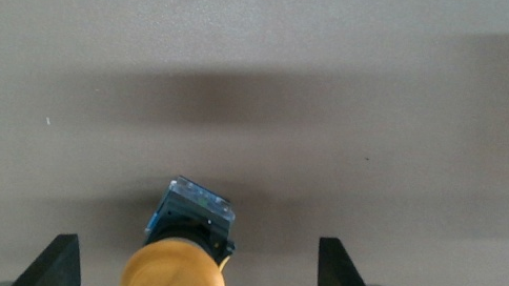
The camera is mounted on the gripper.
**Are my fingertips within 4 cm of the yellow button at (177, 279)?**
yes

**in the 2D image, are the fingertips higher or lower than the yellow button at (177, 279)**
higher

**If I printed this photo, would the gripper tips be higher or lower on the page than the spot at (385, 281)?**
higher

